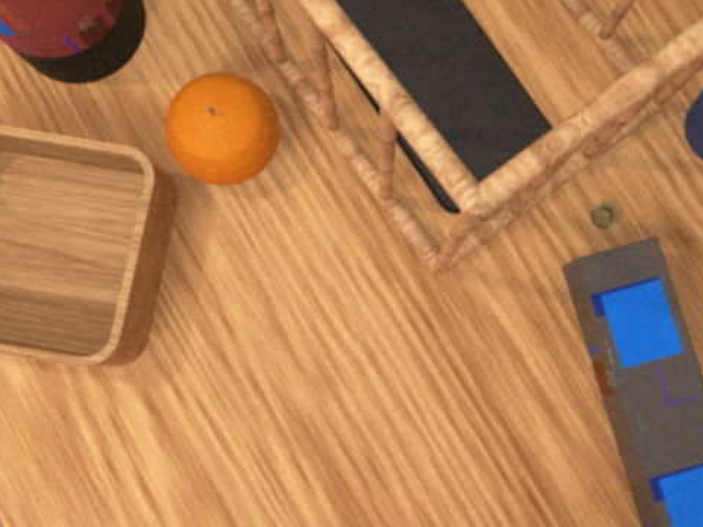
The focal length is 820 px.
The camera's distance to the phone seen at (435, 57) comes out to 18.1 inches.
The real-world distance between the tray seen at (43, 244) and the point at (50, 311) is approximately 1.5 inches.
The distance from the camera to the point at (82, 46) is 16.9 inches.
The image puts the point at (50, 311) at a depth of 17.9 inches.
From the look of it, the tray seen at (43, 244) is 18.1 inches from the camera.
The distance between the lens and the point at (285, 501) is 17.3 inches.
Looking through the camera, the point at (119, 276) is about 17.9 inches away.
